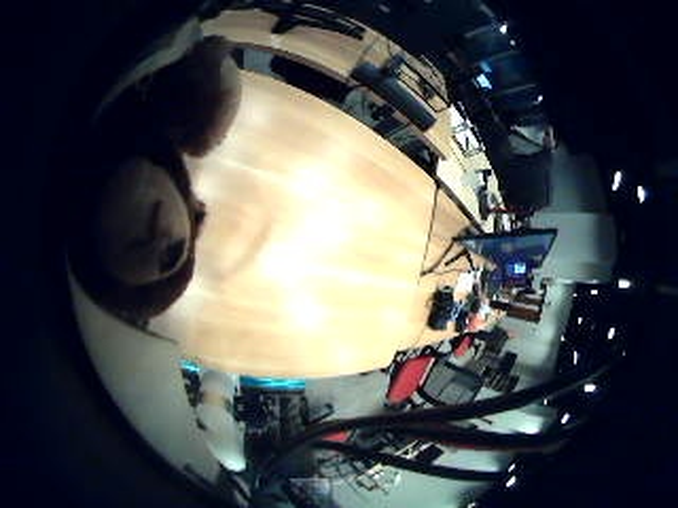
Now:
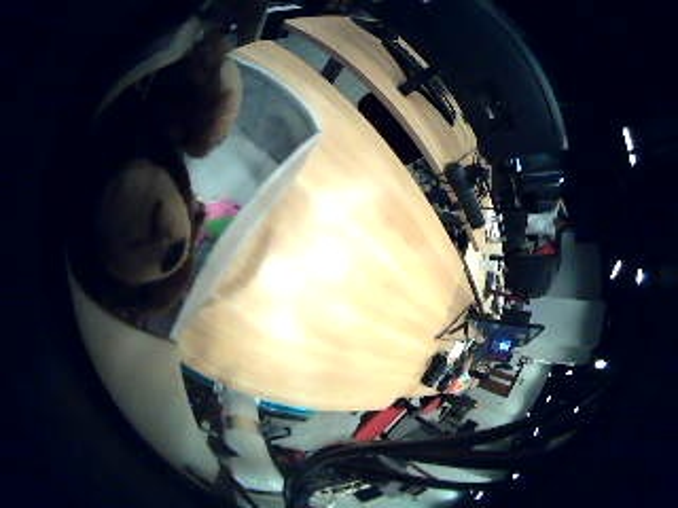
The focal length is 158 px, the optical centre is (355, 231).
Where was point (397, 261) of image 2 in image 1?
[316, 186]
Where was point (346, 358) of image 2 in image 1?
[291, 313]
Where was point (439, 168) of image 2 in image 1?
[342, 74]
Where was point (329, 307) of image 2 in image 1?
[242, 256]
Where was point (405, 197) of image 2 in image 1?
[309, 117]
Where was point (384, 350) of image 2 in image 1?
[343, 296]
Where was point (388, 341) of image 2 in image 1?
[344, 285]
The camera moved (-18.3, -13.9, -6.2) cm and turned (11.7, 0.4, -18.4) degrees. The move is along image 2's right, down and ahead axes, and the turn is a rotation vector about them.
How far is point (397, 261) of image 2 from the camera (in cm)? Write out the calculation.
In image 1: (316, 186)
Lens distortion: small
Without the rotation = (316, 186) rotated by (-11.7, -0.4, 18.4) degrees = (327, 209)
Parallax in x = 327 - 397 = -70 px
Pixels from centre = 327 - 355 = -28 px
Depth = (focal length * move right - pixels from centre * move ahead) / parallax = (158 * (-18.3) - (-28) * (-6.2)) / (-70) = (-2891.4 - 173.6) / (-70) = -3065 / (-70) = 43.8 cm
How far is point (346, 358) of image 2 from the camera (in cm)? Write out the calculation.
In image 1: (291, 313)
Lens distortion: too large to triangulate
Depth by eye ~ 34.1 cm
